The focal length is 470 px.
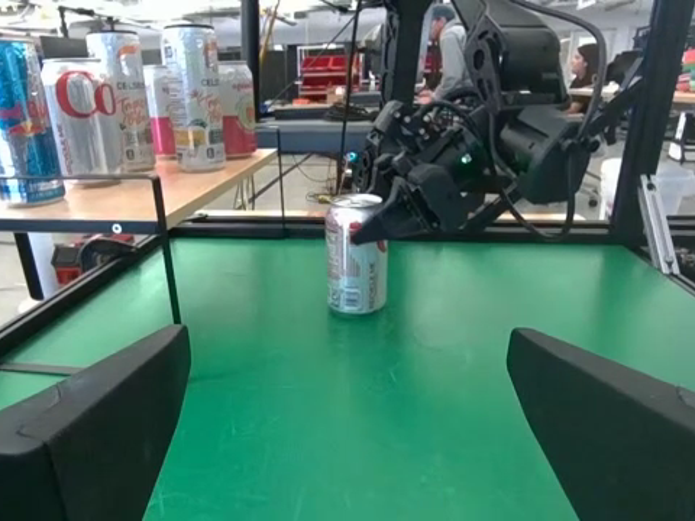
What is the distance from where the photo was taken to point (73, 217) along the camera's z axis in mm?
353

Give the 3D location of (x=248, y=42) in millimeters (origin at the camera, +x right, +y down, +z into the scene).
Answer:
(-238, -519, 1102)

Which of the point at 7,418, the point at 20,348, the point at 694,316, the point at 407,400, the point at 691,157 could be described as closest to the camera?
the point at 7,418

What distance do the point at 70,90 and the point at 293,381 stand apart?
0.340 m

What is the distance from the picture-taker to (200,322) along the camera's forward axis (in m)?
0.496

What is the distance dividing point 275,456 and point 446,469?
0.113 m

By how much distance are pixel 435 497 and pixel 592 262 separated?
48.0cm

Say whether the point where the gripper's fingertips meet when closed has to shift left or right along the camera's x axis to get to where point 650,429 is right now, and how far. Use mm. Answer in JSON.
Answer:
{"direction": "right", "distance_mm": 44}

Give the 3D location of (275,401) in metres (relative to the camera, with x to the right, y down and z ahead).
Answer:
(-0.058, 0.113, 0.371)

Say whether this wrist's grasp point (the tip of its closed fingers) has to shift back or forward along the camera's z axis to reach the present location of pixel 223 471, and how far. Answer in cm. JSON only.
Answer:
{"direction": "forward", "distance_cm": 19.3}

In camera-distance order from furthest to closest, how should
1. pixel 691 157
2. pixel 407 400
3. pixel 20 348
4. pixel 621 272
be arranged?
1. pixel 691 157
2. pixel 621 272
3. pixel 20 348
4. pixel 407 400

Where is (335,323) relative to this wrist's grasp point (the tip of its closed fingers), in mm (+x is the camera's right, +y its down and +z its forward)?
(-15, 46, 384)

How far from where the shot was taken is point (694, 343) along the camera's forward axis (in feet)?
1.513

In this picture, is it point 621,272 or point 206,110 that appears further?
point 621,272

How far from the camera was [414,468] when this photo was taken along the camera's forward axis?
30.9 centimetres

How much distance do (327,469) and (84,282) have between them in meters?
0.417

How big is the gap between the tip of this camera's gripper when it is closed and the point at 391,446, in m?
0.245

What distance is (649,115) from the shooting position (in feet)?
2.160

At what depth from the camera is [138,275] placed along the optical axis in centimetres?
61.3

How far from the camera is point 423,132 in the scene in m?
0.460

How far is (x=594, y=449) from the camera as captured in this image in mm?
84

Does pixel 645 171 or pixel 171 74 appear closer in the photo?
pixel 171 74

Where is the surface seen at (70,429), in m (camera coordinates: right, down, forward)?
(-0.036, 0.022, 0.058)

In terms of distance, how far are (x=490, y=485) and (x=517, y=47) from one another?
0.352 m

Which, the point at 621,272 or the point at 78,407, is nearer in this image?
the point at 78,407

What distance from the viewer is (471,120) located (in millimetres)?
446
